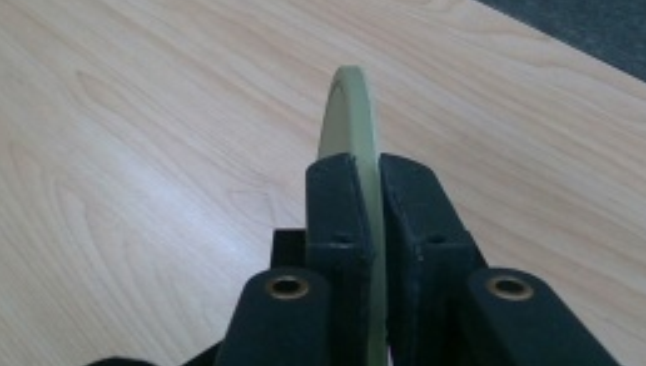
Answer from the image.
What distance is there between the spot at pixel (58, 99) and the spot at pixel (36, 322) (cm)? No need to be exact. 13 cm
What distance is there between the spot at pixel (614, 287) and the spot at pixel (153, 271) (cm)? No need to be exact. 22 cm
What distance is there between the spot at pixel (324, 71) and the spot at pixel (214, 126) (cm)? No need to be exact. 7 cm
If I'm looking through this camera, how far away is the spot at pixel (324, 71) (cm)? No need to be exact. 31 cm
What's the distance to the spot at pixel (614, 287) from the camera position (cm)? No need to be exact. 25 cm
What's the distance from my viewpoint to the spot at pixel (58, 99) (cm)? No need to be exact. 31 cm
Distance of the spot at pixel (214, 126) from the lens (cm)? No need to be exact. 30 cm
